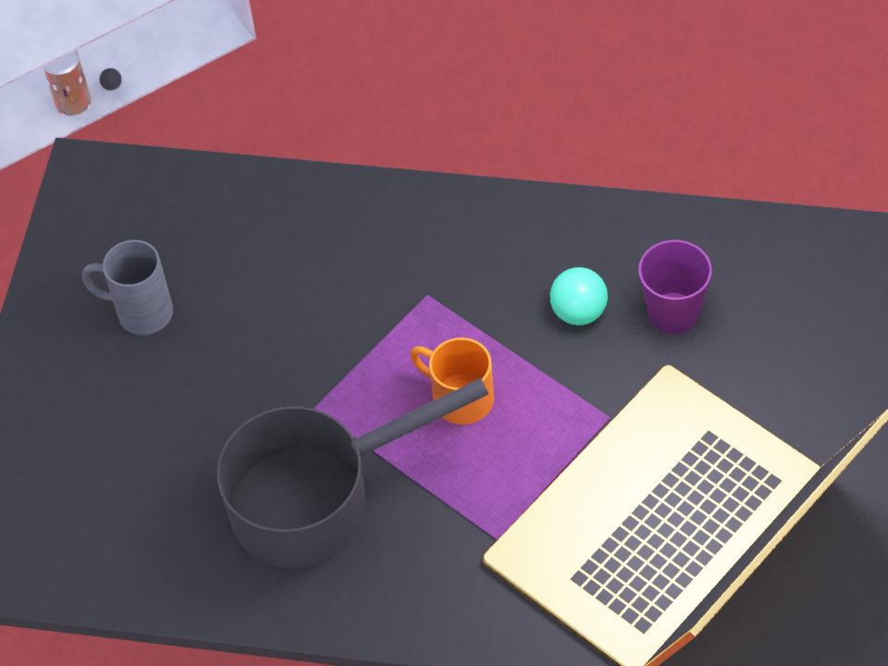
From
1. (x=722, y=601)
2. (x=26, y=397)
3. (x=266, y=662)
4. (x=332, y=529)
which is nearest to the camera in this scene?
(x=722, y=601)

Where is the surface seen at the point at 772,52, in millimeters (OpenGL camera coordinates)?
(582, 497, -4086)

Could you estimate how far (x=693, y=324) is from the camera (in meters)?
2.894

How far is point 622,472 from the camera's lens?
277.6cm

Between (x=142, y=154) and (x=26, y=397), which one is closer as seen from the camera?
(x=26, y=397)

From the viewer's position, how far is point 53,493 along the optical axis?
2820 mm

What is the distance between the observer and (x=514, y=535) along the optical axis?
2.738 m

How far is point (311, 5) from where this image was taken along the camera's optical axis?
4210 mm

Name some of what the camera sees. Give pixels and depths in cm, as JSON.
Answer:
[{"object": "laptop", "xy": [660, 520], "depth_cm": 273.6}, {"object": "ball", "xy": [578, 296], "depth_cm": 285.6}]

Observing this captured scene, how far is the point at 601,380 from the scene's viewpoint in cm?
286.4

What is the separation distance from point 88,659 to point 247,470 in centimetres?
82.6

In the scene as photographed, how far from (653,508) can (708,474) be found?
81 millimetres

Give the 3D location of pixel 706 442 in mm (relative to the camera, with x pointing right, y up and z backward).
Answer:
(317, -132, -2791)

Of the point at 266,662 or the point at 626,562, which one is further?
the point at 266,662

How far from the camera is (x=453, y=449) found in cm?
281.9

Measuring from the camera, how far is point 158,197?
10.045ft

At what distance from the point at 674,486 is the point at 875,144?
1.381m

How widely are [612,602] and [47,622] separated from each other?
2.186 ft
